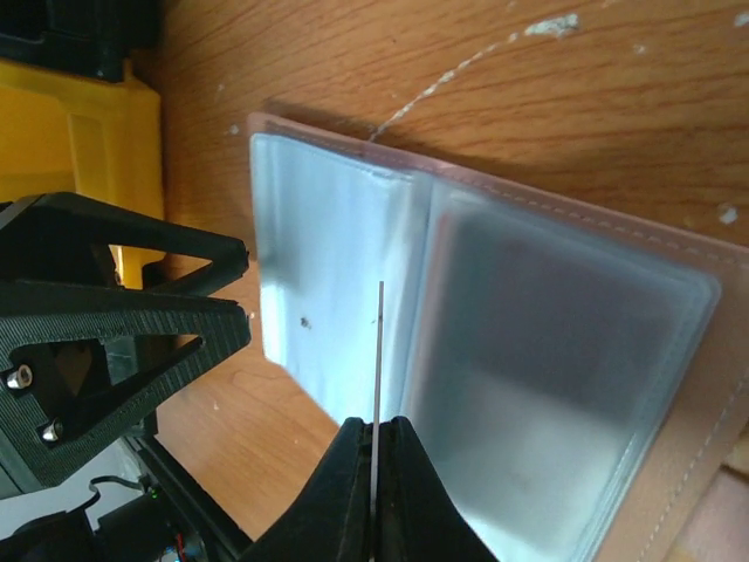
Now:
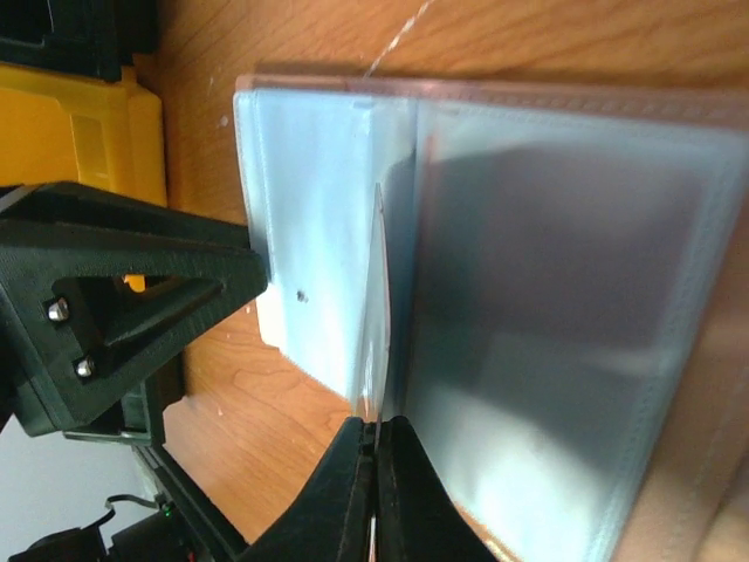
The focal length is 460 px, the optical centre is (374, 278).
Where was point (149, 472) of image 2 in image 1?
[131, 453]
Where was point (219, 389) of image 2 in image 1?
[216, 385]
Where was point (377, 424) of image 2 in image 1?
on the gripper
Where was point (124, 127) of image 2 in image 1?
[125, 127]
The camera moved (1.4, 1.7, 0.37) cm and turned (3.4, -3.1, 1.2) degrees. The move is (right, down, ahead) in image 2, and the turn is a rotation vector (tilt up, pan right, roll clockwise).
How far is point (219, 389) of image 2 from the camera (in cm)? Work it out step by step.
Same point in image 1: (216, 385)
Lens distortion: small
Corrected for the turn = (216, 385) rotated by (-3.4, 3.1, -1.2) degrees = (244, 415)
Disparity in y = 415 - 389 = 26 px
Pixels from centre = 415 - 278 = 137 px
Depth = (focal length × move down - pixels from centre × move ahead) / disparity = (460 × 1.7 - 137 × 0.37) / 26 = (782 - 50.69) / 26 = 731.31 / 26 = 28.1 cm
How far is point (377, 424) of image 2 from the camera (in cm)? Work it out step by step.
Same point in image 1: it moves with the camera, so can't triangulate
Estimated depth ≈ 8.6 cm
